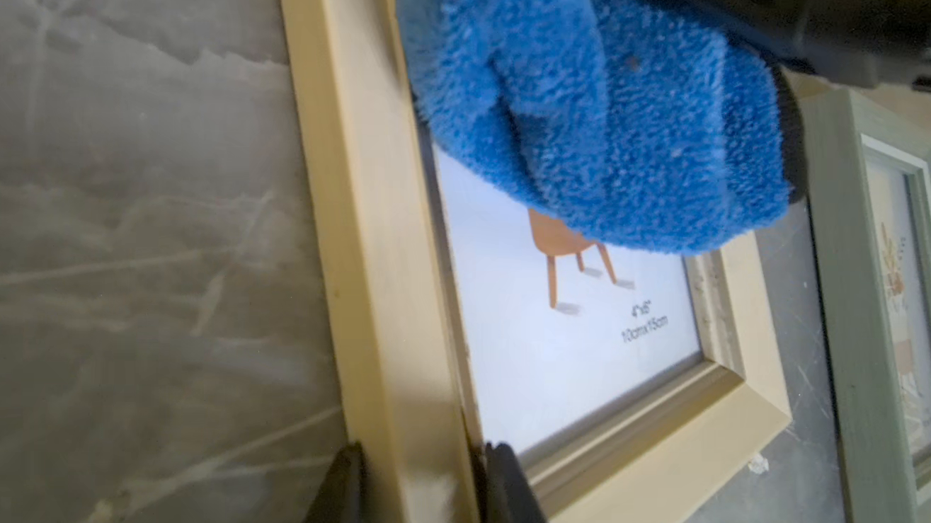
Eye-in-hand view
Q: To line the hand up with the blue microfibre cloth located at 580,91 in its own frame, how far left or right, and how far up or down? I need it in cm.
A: right: 3.4, then up: 6.5
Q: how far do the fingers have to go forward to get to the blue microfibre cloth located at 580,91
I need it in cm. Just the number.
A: 3.2
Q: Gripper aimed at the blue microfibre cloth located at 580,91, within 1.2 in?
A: No
